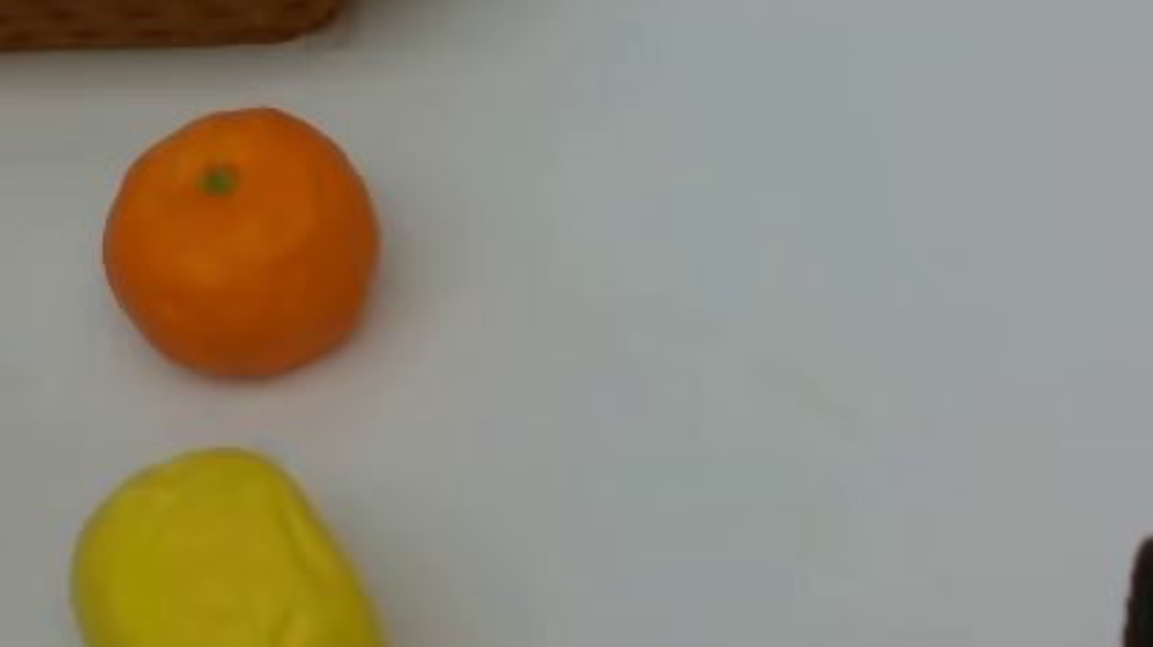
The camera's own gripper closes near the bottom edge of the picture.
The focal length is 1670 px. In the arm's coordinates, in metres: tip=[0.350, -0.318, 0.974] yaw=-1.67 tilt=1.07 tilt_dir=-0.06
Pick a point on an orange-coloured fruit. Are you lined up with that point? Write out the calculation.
Orange-coloured fruit: pixel (245, 223)
Going straight down, the gripper lands: below the image
Error right in the image ≈ -0.067 m
Error up in the image ≈ 0.208 m
Image right, in the arm's axes = (cos(yaw), sin(yaw)) = (cos(-1.67), sin(-1.67)) = (-0.099, -0.995)
Image up, in the arm's axes = (-sin(yaw), cos(yaw)) = (0.995, -0.099)
Move = error right × image right + error up × image up = -0.067 × (-0.099, -0.995) + 0.208 × (0.995, -0.099) = (0.214, 0.046) m
Goal = tip + move = (0.350, -0.318) + (0.214, 0.046) = (0.564, -0.272) m
Length of the move = √(0.214² + 0.046²) = 0.219 m
Lined up (within 0.02 m)? 0.219 ≥ 0.02, so no
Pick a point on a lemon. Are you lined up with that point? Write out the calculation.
Lemon: pixel (226, 615)
Going straight down, the gripper lands: below the image
Error right in the image ≈ -0.063 m
Error up in the image ≈ 0.102 m
Image right, in the arm's axes = (cos(yaw), sin(yaw)) = (cos(-1.67), sin(-1.67)) = (-0.099, -0.995)
Image up, in the arm's axes = (-sin(yaw), cos(yaw)) = (0.995, -0.099)
Move = error right × image right + error up × image up = -0.063 × (-0.099, -0.995) + 0.102 × (0.995, -0.099) = (0.108, 0.053) m
Goal = tip + move = (0.350, -0.318) + (0.108, 0.053) = (0.458, -0.265) m
Length of the move = √(0.108² + 0.053²) = 0.120 m
Lined up (within 0.02 m)? 0.120 ≥ 0.02, so no
